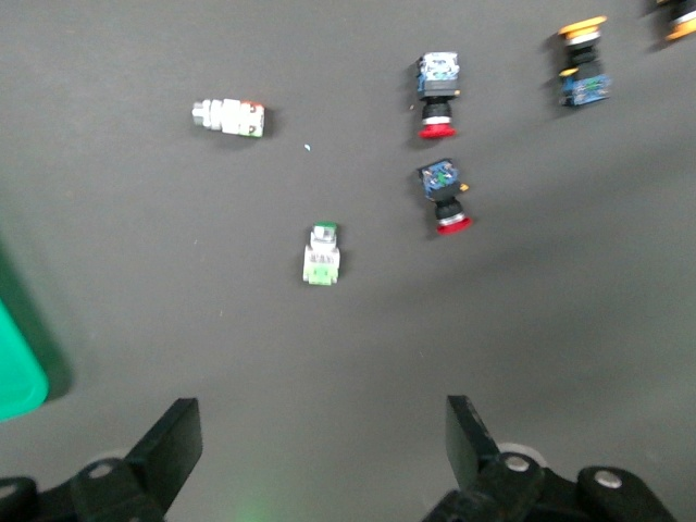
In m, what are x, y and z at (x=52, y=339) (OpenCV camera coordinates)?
(-0.336, 0.084, 0.471)

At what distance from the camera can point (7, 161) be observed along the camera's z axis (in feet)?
1.360

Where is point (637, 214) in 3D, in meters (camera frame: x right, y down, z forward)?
(0.340, -0.060, 0.495)

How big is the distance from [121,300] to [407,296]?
323 millimetres

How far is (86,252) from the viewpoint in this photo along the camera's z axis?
44.7 cm

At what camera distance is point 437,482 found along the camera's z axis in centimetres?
58.2

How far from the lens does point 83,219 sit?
437 mm

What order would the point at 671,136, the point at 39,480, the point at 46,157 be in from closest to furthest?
the point at 46,157 < the point at 671,136 < the point at 39,480

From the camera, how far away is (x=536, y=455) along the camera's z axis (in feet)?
1.919

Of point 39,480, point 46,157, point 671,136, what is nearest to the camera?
point 46,157

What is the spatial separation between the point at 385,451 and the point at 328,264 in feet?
0.922

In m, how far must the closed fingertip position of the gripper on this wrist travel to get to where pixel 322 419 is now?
0.395

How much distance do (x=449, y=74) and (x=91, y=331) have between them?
0.470 m

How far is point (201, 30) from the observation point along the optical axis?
39.8 centimetres

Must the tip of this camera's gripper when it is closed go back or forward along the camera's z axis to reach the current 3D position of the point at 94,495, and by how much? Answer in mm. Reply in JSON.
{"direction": "back", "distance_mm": 69}

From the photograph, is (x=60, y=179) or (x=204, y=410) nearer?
(x=60, y=179)

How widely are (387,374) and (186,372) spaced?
243mm

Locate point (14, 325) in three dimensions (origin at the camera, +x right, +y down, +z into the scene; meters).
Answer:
(-0.351, 0.063, 0.436)

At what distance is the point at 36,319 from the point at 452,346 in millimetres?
480

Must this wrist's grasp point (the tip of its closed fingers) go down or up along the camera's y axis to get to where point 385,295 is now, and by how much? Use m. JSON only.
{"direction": "up", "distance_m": 0.028}

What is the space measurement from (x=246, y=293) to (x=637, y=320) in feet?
1.616

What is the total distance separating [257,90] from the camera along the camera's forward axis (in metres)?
0.418

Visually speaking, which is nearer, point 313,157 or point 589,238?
point 313,157

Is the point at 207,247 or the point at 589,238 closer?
the point at 207,247

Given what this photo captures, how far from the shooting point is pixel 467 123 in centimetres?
44.6

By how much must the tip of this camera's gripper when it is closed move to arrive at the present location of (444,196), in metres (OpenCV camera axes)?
(0.107, -0.134, 0.274)

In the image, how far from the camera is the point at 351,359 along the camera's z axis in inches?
20.26
